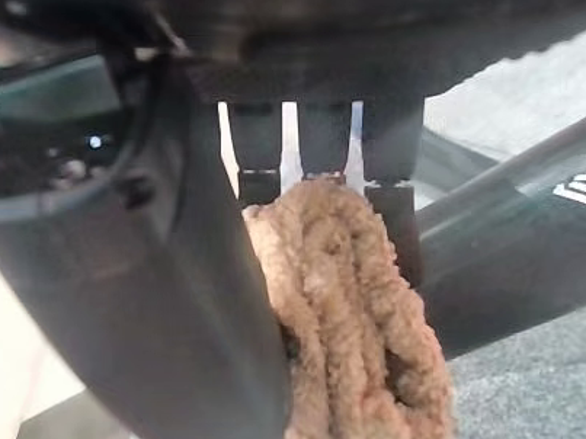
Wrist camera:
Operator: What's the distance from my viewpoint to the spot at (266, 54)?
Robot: 0.056 m from the camera.
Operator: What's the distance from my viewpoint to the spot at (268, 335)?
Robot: 0.079 m from the camera.
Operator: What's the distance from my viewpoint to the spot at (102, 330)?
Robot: 0.059 m from the camera.
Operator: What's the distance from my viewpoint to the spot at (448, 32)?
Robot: 0.055 m from the camera.
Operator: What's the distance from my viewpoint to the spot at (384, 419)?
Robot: 0.089 m from the camera.
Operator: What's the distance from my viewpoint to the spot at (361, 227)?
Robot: 0.103 m from the camera.
